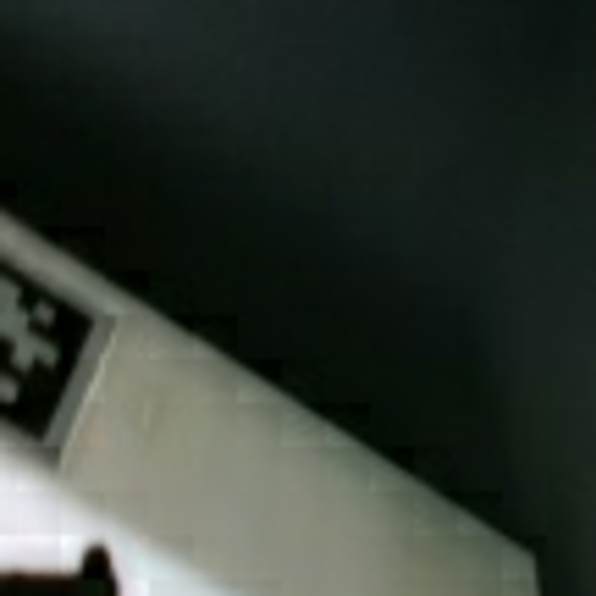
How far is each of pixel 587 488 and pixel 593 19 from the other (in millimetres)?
44

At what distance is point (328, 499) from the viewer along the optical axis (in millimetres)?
131

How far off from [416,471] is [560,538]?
0.025 meters

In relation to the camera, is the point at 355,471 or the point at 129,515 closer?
the point at 129,515

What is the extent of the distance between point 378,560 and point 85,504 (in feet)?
0.132

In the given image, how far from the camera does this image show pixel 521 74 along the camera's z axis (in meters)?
0.125

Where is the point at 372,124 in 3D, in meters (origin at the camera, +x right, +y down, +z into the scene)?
(0.011, -0.015, 0.129)

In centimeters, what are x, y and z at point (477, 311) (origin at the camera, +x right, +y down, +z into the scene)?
(2.8, 0.1, 13.4)

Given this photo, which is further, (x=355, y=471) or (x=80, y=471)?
(x=355, y=471)

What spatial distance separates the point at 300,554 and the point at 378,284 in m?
0.027

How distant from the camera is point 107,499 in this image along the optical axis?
115mm

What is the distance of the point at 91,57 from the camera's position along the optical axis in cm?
13.2

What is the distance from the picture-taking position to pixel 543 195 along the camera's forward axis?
129 millimetres

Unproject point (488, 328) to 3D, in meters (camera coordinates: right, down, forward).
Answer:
(0.030, 0.003, 0.135)

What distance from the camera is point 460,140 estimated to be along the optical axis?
0.128m

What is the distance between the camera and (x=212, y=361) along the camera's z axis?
0.139 m

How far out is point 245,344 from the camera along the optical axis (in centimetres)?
14.0

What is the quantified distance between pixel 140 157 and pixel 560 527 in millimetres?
75

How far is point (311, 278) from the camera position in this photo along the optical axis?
0.446 ft
